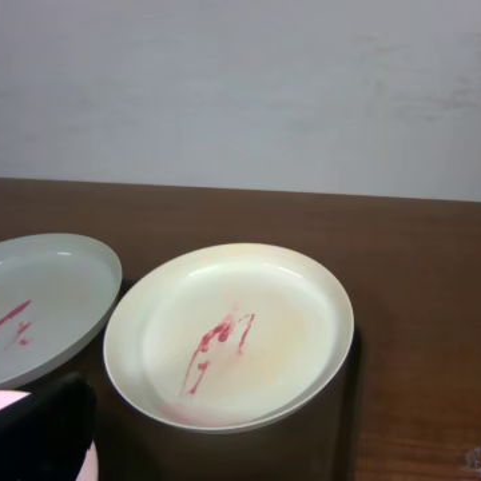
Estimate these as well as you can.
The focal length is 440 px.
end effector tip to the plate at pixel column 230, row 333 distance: 259 mm
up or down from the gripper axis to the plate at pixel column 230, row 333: down
